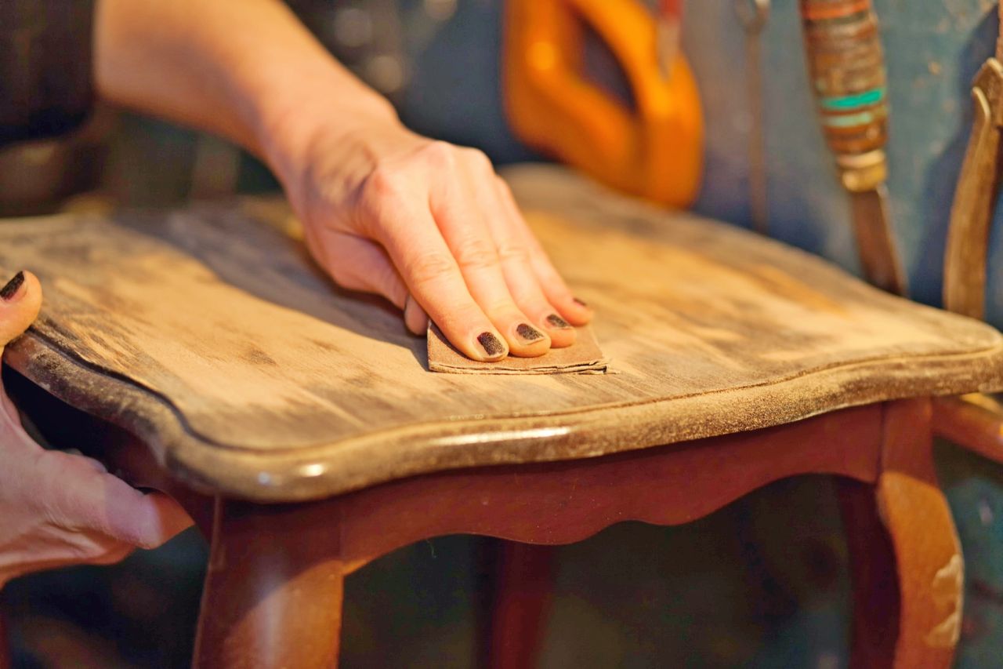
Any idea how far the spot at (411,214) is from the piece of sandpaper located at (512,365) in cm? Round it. 9cm
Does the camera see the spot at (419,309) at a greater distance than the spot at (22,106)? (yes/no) no
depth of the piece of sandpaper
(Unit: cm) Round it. 68cm
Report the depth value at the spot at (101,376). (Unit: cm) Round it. 66cm
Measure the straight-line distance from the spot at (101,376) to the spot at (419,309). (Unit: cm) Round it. 14cm
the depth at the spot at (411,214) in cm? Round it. 73cm
